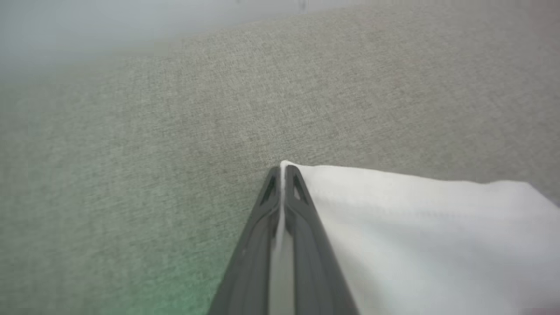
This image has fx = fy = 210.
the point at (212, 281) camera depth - 2.9 inches
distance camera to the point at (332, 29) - 4.9 inches
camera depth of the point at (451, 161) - 3.8 inches
